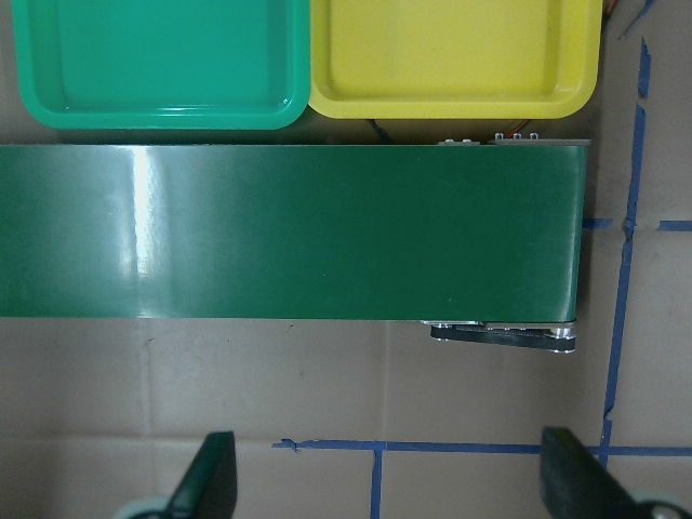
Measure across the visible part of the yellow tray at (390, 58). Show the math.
True size ≈ 25.2 cm
Edges: (311, 59), (597, 59)
Size in the image = 597 − 311 = 286 px
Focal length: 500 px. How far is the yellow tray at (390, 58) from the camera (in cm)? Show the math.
Depth = focal length × true size ÷ size in the image = 500 × 25.2 ÷ 286 = 44.1 cm
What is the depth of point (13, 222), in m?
0.423
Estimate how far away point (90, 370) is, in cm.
52.1
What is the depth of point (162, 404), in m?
0.527
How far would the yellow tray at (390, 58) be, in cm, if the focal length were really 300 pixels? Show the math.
Depth = focal length × true size ÷ size in the image = 300 × 25.2 ÷ 286 = 26.4 cm
